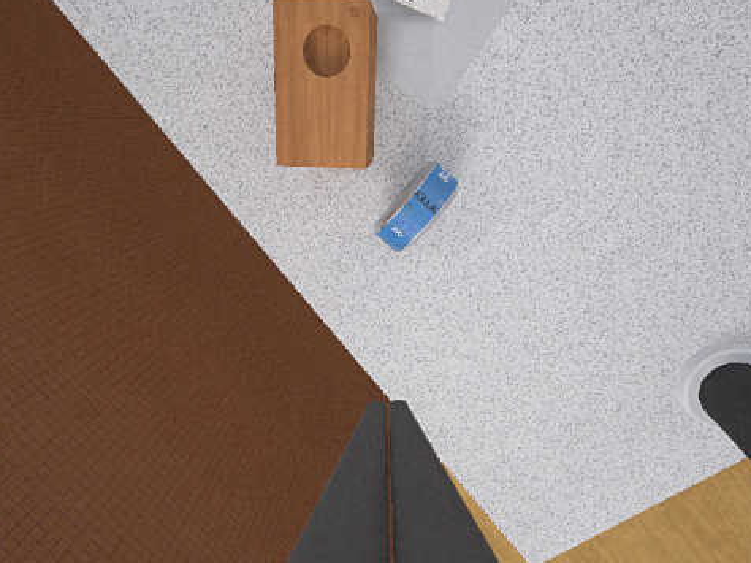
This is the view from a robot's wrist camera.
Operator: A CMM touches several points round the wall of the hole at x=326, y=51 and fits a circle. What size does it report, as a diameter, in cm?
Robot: 3.8 centimeters
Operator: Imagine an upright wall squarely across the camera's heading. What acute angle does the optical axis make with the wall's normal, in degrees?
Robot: 73 degrees
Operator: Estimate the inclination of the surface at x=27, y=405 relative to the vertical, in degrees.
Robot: 0 degrees
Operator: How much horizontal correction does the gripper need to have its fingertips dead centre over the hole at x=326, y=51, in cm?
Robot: 14.7 centimeters
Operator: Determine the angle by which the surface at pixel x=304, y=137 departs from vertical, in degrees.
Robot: 90 degrees
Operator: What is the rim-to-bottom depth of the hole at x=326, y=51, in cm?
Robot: 1.6 centimeters
